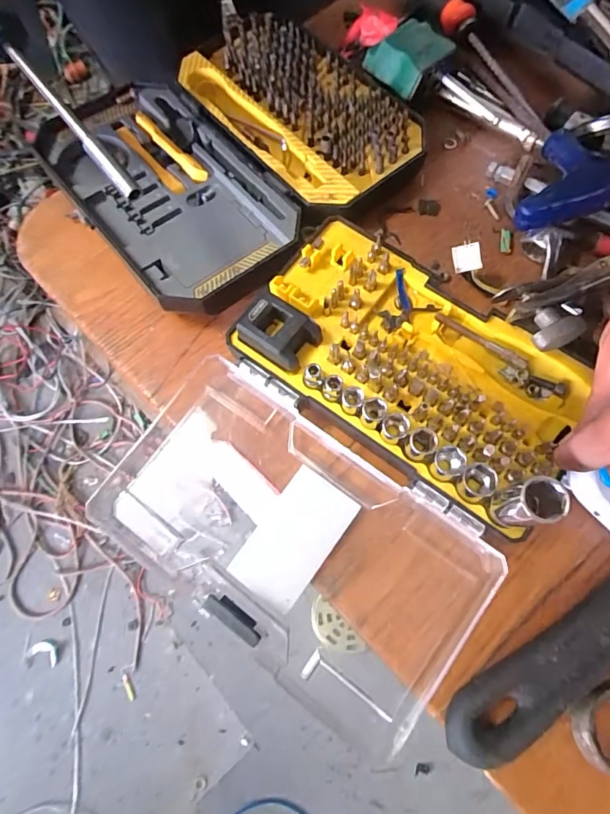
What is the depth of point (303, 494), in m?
0.222
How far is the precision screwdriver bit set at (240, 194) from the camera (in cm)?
29.9
